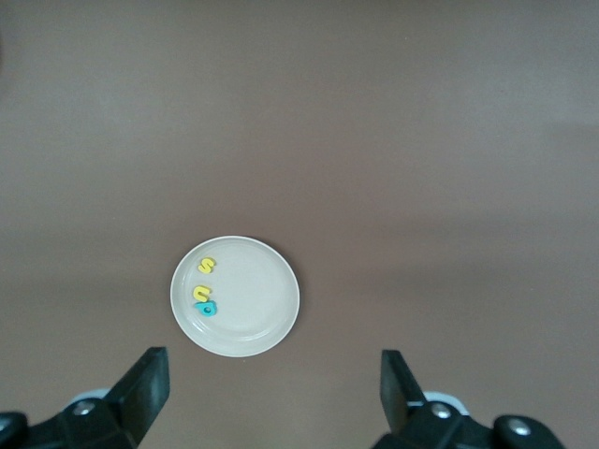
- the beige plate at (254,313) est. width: 7.8 in.
